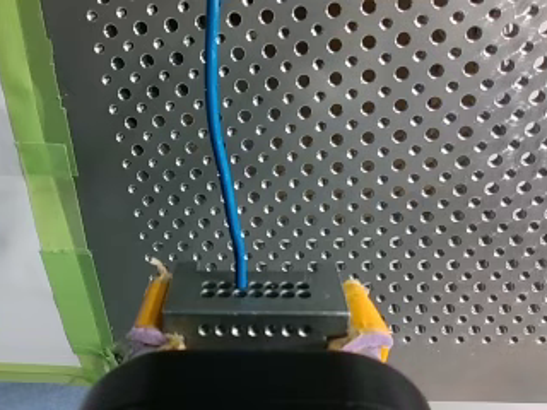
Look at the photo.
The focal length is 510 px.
**Is the camera more than 21 in away from pixel column 443, row 43?**
no

**Is the camera more than 30 in away from pixel column 366, row 243?**
no

**Is the camera more than 5 in away from pixel column 299, row 52?**
yes

**Is the camera more than 10 in away from pixel column 503, row 304?**
yes

**Is the camera more than 7 in away from pixel column 310, row 123?**
yes

